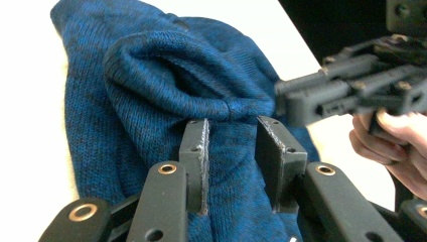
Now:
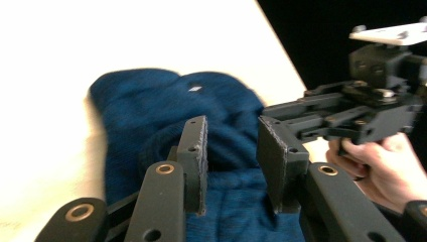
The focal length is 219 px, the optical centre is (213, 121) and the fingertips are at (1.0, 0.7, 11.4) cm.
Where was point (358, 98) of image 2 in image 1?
[399, 57]
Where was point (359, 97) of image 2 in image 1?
[400, 55]
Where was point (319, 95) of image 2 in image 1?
[346, 61]
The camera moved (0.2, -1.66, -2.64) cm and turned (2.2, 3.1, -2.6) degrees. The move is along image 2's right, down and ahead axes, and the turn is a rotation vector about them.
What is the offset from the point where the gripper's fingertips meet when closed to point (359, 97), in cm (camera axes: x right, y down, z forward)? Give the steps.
Same point in image 1: (400, 55)
Lens distortion: small
With the camera's turn undone = (400, 55) rotated by (-2.2, -3.1, 2.6) degrees = (381, 74)
Parallax in y = 74 - 97 = -23 px
Pixels from centre = 74 - 121 = -47 px
Depth = (focal length × move down - pixels from centre × move ahead) / parallax = (219 × (-1.66) - (-47) × (-2.64)) / (-23) = (-363.54 - 124.08) / (-23) = -487.62 / (-23) = 21.2 cm
Right of the camera = (x - centre x) × depth / focal length = (359 - 213) × 21.2 / 219 = 14.1 cm
Down from the camera = (y - centre y) × depth / focal length = (97 - 121) × 21.2 / 219 = -2.3 cm
From the fingertips = (right, down, depth) - fingertips = (14.1, -2.3, 21.2) - (1.0, 0.7, 11.4) = (13.1, -3.0, 9.8) cm
Between the fingers? no
